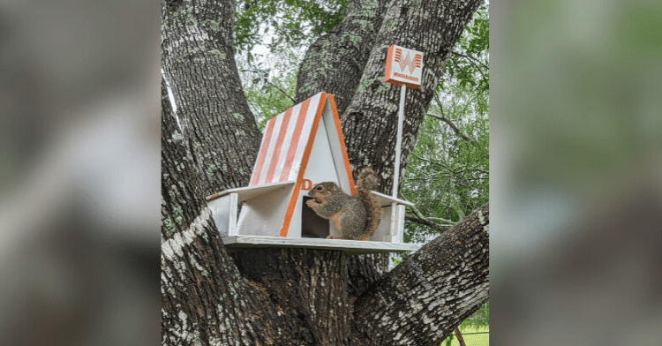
**how long the miniature whataburger building is? Tell me briefly.**
Estimated 0.61 metres.

**I'd like to know the width of the a-frame roof @ (297,142). Tell me briefly.**
Close to 0.35 metres.

**From the image, estimate how long the white support post @ (396,163) really is. Tell me briefly.**
0.46 metres end to end.

**What size is the white wooden platform along its longest edge? Tell me briefly.**
It measures roughly 0.53 metres.

**how long the white sign pole @ (403,77) in real life
Tell me briefly.**
0.60 metres end to end.

**What's the distance from my viewpoint to the white support post @ (396,163)? Tell me briefly.**
I'd estimate 2.60 metres.

**Estimate how far from the lens the a-frame roof @ (297,142) is. Tell me briefly.**
Close to 2.47 metres.

